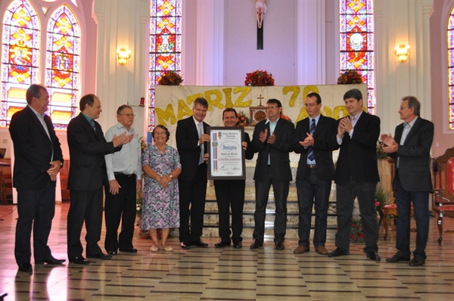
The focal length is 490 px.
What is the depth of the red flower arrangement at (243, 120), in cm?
1093.0
